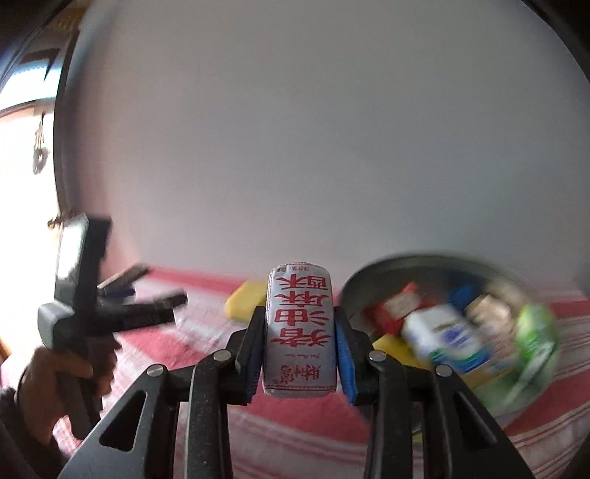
What's the distance from my viewpoint to the spot at [342, 171]? Give it in centimetres. Just the number.
36.1
Estimate the distance between the camera and the spot at [457, 145]. Give it in centimetres. Just the number.
28.5
How far is the spot at [345, 99] from where the picture was taken? Give it in centimetres. Just the number.
30.2
Am I right that the spot at [165, 405] is closer to the camera than the spot at [333, 91], or not? Yes or no?
Yes
20 centimetres — is the spot at [430, 199] closer than that to the camera? Yes or no?
No
How far is the spot at [454, 212] from where the picture was taken? Give it in centimetres. Just the number.
33.3
